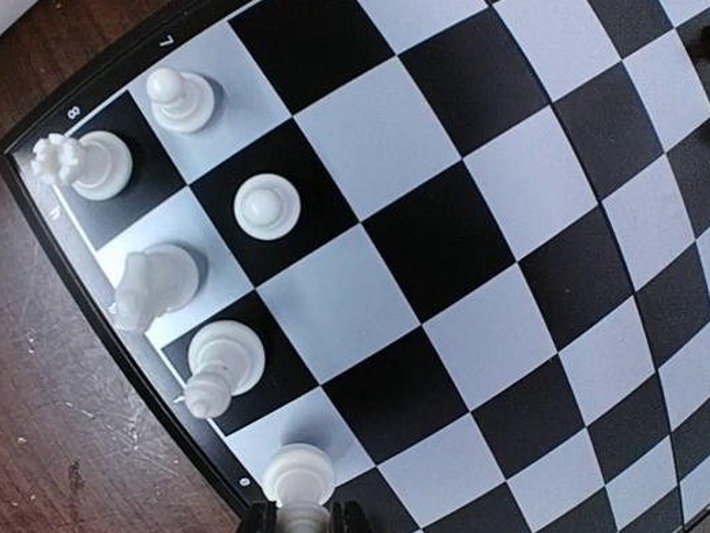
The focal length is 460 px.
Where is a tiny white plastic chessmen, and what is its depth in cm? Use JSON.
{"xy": [226, 352], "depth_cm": 11.2}
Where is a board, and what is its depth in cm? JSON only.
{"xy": [487, 311], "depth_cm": 11.8}
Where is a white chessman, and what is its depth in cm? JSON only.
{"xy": [93, 164], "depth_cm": 10.1}
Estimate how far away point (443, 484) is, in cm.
12.8
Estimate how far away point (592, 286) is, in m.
0.116
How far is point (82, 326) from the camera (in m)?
0.138
